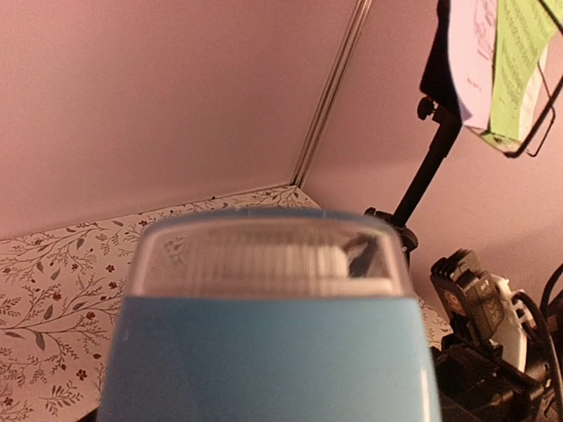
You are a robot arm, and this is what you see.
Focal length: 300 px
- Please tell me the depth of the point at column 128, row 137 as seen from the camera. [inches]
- It's roughly 20.8 inches from the lens.
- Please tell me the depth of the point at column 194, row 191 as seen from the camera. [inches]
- It's roughly 28.7 inches from the lens.
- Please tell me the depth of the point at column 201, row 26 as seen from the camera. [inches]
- It's roughly 18.9 inches from the lens.
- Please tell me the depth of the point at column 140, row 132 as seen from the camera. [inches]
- It's roughly 21.2 inches from the lens.
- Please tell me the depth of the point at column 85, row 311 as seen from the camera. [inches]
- It's roughly 15.8 inches from the lens.
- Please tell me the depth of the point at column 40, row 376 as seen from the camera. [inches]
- It's roughly 11.2 inches from the lens.
